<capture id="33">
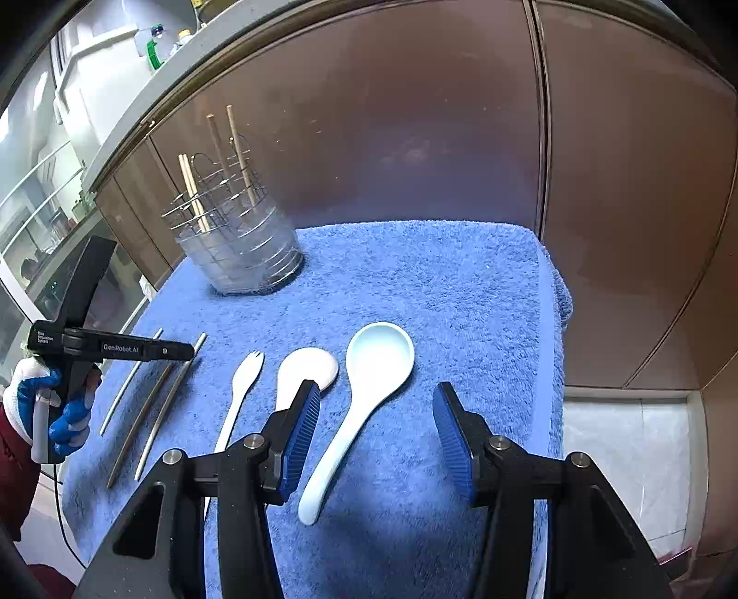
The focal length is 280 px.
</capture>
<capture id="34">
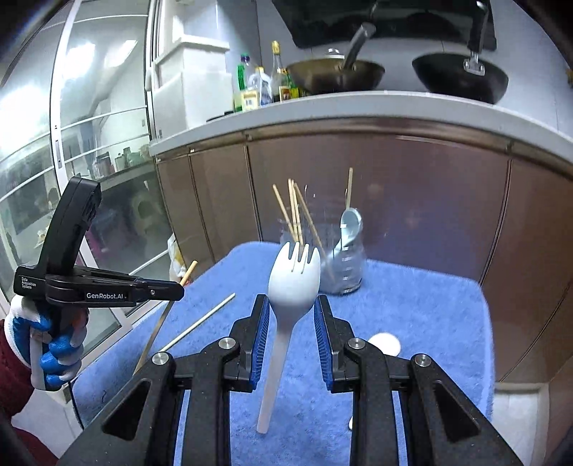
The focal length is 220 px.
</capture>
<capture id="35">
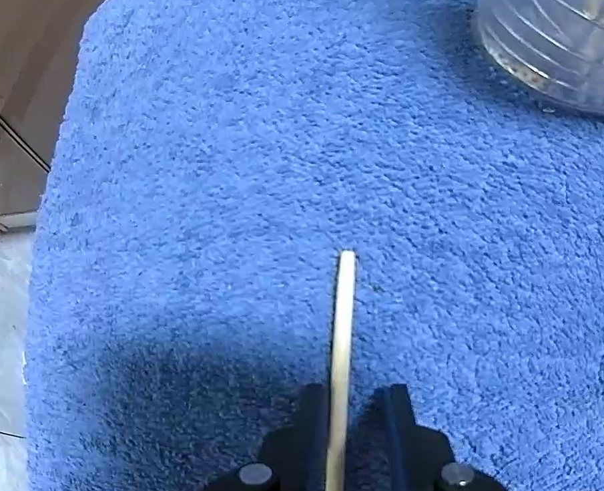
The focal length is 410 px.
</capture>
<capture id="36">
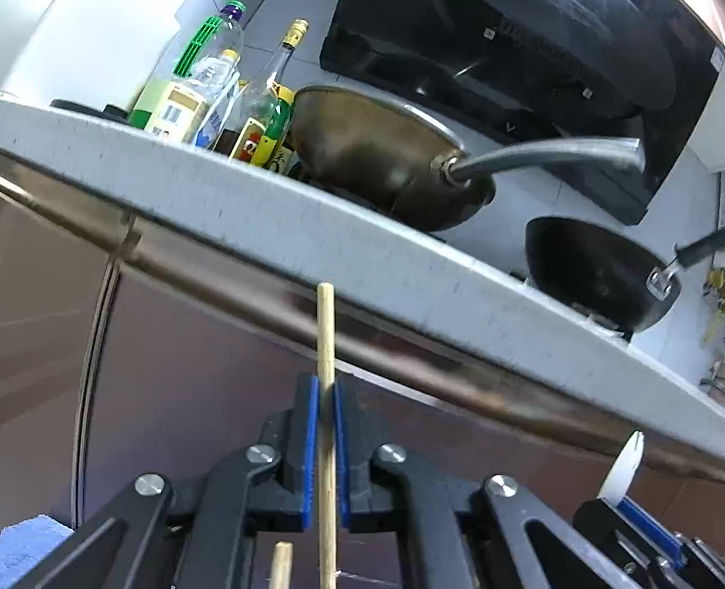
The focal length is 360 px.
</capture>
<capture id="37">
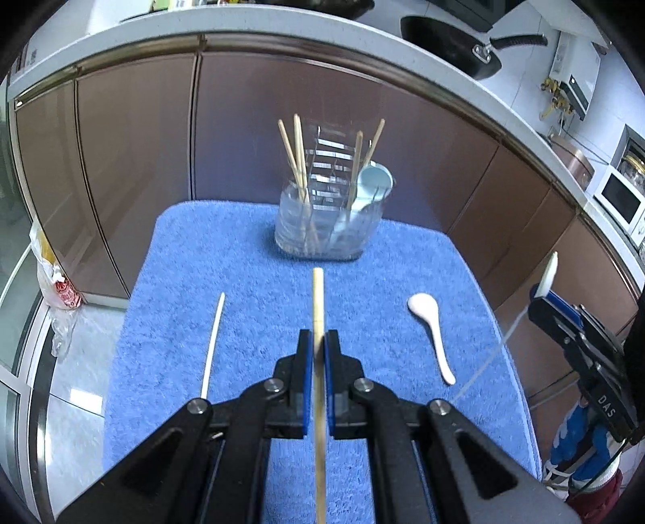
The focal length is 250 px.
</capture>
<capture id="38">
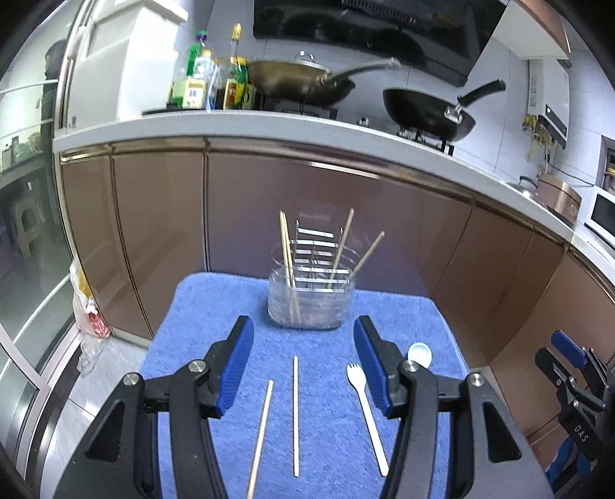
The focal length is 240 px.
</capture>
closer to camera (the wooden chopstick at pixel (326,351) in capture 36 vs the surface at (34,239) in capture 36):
the wooden chopstick at pixel (326,351) in capture 36
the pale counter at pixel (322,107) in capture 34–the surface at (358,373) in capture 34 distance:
41.0 cm
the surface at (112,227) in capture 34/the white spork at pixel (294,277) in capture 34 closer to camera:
the white spork at pixel (294,277) in capture 34
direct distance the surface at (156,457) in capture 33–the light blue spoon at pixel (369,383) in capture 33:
23.7 cm
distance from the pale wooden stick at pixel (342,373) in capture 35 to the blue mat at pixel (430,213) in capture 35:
6.3 cm
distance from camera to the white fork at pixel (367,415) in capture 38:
27.4 cm
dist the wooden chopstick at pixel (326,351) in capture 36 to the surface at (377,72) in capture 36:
72.9 cm
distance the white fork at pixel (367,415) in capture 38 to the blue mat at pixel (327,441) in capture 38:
7.2 cm
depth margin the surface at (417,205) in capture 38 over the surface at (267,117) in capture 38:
8.3 cm
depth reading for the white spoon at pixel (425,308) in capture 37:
32.9 cm
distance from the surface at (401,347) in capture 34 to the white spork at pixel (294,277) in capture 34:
23.9 cm
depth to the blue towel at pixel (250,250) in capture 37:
34.5 cm
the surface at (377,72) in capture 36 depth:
66.3 cm
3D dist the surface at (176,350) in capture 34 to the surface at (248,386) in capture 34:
30.6 cm
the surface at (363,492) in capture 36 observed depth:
7.0 cm
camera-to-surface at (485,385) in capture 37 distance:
27.6 cm
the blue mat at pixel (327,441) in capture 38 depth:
23.7 cm
